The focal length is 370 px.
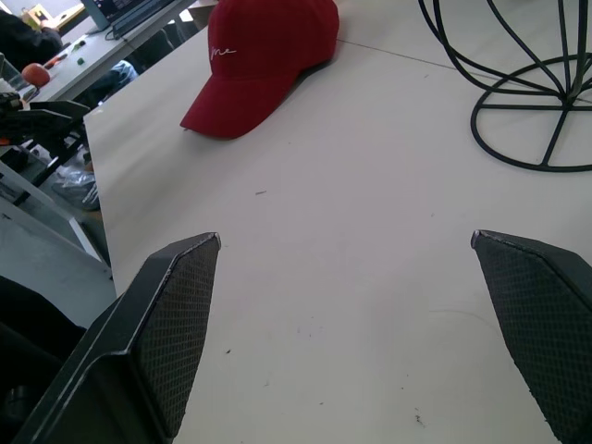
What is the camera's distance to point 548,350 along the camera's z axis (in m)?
0.070

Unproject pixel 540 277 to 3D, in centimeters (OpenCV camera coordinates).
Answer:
(5.0, 1.1, 7.3)

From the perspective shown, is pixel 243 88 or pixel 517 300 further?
pixel 243 88

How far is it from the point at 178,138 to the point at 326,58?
22.5 centimetres

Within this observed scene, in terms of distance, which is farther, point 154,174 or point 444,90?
point 154,174

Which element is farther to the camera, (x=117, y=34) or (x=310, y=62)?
(x=117, y=34)

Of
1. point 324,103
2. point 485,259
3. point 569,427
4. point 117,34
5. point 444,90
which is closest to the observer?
point 569,427

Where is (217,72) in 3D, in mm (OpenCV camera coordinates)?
(-93, -189, 462)

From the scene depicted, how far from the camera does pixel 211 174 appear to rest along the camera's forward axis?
41.0 centimetres

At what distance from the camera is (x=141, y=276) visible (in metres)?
0.072

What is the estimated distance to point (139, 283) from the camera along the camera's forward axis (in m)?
0.070

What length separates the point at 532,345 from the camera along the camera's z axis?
7.5 centimetres

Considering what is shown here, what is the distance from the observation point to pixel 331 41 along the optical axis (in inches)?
17.80

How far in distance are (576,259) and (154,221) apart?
1.267 feet

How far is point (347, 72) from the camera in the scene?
0.428 meters

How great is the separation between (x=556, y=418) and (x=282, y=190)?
286 mm

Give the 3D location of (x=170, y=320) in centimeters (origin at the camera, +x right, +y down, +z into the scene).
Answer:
(-2.2, 1.8, 6.8)

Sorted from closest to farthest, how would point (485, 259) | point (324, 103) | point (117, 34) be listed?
point (485, 259)
point (324, 103)
point (117, 34)

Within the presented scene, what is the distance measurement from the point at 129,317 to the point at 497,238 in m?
0.084

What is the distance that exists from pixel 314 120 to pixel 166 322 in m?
0.354

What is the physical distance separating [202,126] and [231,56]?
0.301 feet

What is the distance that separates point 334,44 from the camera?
1.499 ft

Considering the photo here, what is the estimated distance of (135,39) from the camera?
119.7cm
